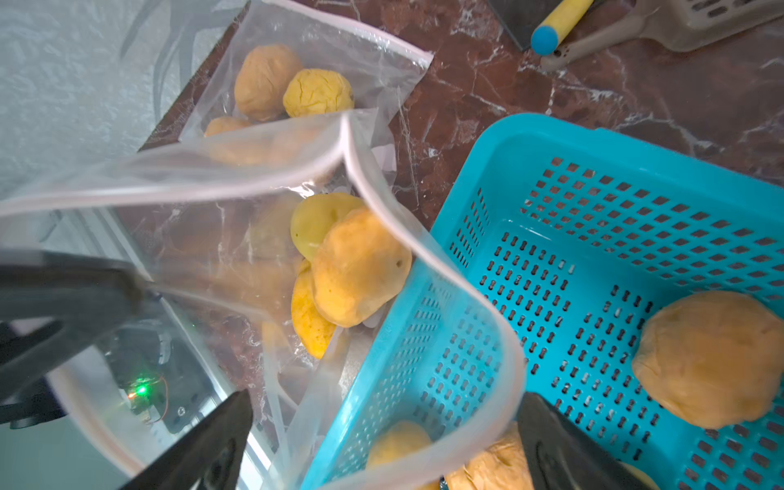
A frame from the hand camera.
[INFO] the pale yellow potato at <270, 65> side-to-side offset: Left by 13 cm.
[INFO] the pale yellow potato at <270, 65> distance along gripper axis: 30 cm.
